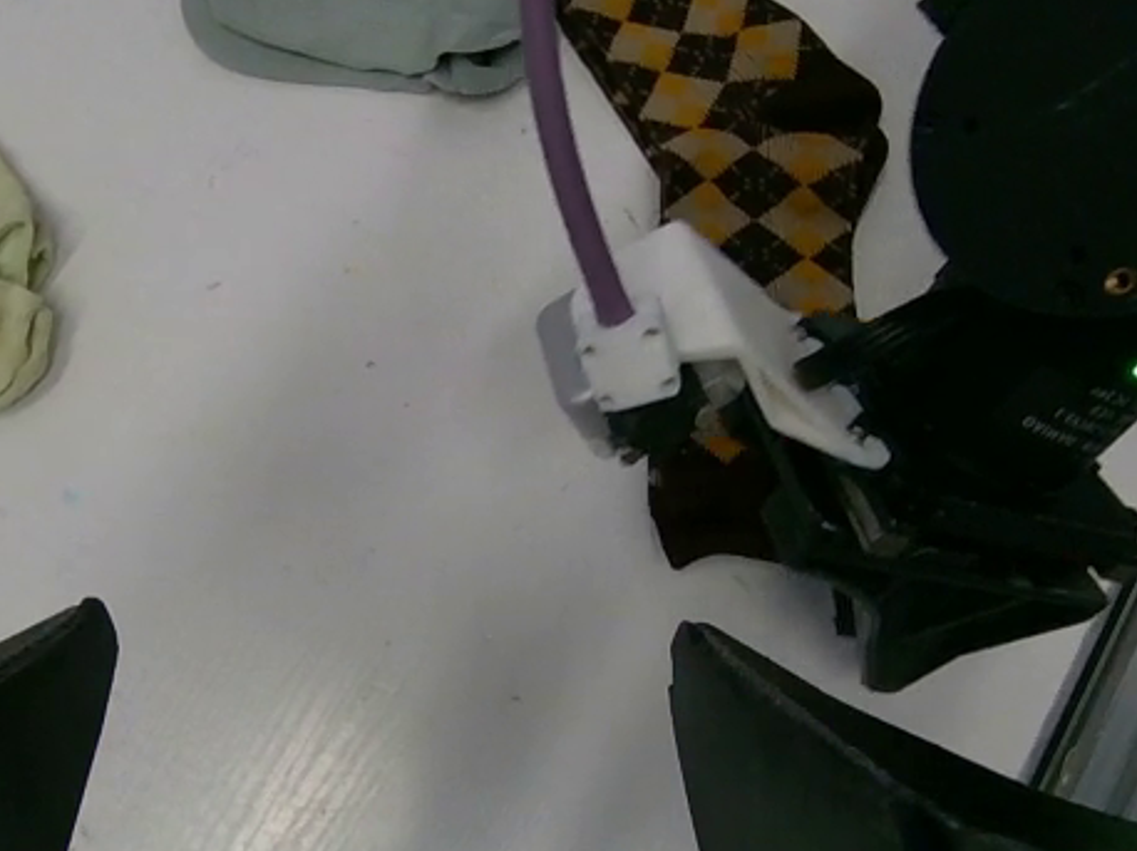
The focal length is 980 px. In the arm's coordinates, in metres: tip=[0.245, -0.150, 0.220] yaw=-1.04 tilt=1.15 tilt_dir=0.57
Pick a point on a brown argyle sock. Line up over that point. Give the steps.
Brown argyle sock: at (755, 125)
Spot straight below the gripper: (459, 728)
Error right in the picture ≈ 0.119 m
Error up in the picture ≈ 0.238 m
Picture right, in the arm's axes = (cos(yaw), sin(yaw)) = (cos(-1.04), sin(-1.04)) = (0.506, -0.862)
Picture up, in the arm's axes = (-sin(yaw), cos(yaw)) = (0.862, 0.506)
Move = error right × picture right + error up × picture up = 0.119 × (0.506, -0.862) + 0.238 × (0.862, 0.506) = (0.265, 0.018) m
New position = tip + move = (0.245, -0.150) + (0.265, 0.018) = (0.510, -0.132) m
Distance to move = √(0.265² + 0.018²) = 0.266 m
Lined up to begin with (within 0.02 m)? 0.266 ≥ 0.02, so no
